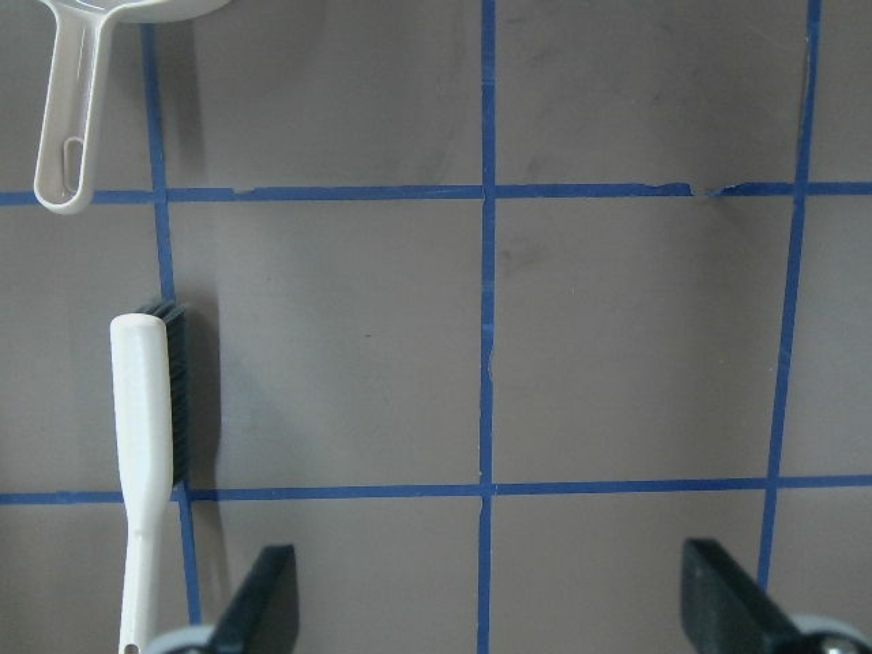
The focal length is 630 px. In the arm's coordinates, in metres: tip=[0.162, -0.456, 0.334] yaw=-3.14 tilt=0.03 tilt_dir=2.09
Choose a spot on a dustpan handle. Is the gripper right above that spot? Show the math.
Dustpan handle: at (83, 40)
Spot straight below the gripper: (448, 349)
Gap right in the image ≈ -0.228 m
Gap up in the image ≈ 0.211 m
Image right, in the arm's axes = (cos(yaw), sin(yaw)) = (cos(-3.14), sin(-3.14)) = (-1.000, -0.002)
Image up, in the arm's axes = (-sin(yaw), cos(yaw)) = (0.002, -1.000)
Move = gap right × image right + gap up × image up = -0.228 × (-1.000, -0.002) + 0.211 × (0.002, -1.000) = (0.228, -0.211) m
Goal = tip + move = (0.162, -0.456) + (0.228, -0.211) = (0.390, -0.667) m
Length of the move = √(0.228² + (-0.211)²) = 0.311 m
Lined up (within 0.02 m)? 0.311 ≥ 0.02, so no
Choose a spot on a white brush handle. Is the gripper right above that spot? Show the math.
White brush handle: at (141, 367)
Spot straight below the gripper: (448, 349)
Gap right in the image ≈ -0.213 m
Gap up in the image ≈ 0.000 m
Image right, in the arm's axes = (cos(yaw), sin(yaw)) = (cos(-3.14), sin(-3.14)) = (-1.000, -0.002)
Image up, in the arm's axes = (-sin(yaw), cos(yaw)) = (0.002, -1.000)
Move = gap right × image right + gap up × image up = -0.213 × (-1.000, -0.002) + 0.000 × (0.002, -1.000) = (0.213, 0.000) m
Goal = tip + move = (0.162, -0.456) + (0.213, 0.000) = (0.375, -0.456) m
Length of the move = √(0.213² + 0.000²) = 0.213 m
Lined up (within 0.02 m)? 0.213 ≥ 0.02, so no
